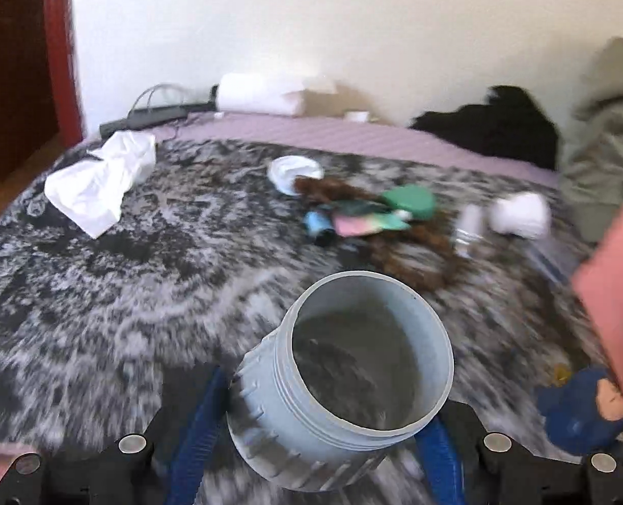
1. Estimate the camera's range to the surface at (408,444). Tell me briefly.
The surface at (408,444) appears at a camera distance of 204 mm.
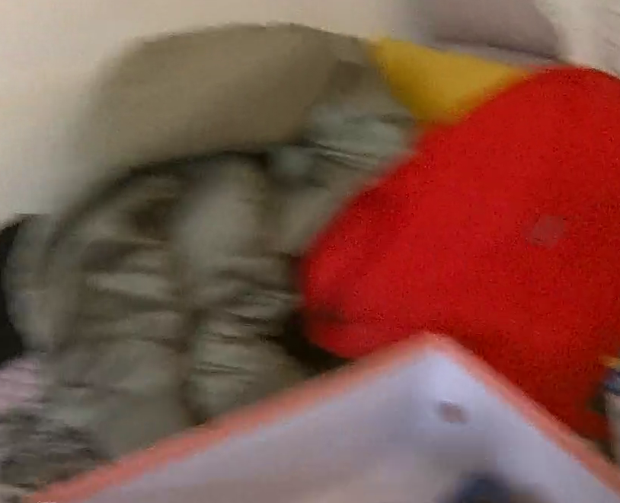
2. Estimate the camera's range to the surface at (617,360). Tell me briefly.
The surface at (617,360) appears at a camera distance of 456 mm.
